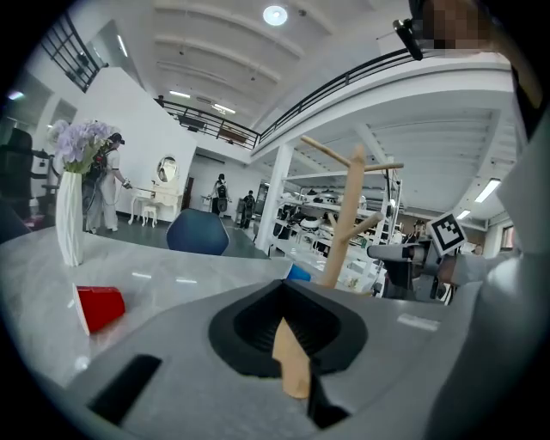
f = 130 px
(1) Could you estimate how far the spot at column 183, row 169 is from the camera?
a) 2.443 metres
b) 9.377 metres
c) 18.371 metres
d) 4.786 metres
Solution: a)
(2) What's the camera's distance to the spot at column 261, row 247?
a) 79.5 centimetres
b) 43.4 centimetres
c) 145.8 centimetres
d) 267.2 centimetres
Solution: d)
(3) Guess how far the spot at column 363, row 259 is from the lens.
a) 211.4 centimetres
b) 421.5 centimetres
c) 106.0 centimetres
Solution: c)
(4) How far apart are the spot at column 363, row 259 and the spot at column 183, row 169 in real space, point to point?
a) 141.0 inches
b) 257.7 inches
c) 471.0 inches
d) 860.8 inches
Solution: a)
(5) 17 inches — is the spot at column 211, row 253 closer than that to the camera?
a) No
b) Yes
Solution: a)
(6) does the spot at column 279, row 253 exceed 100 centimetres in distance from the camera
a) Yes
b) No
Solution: a)
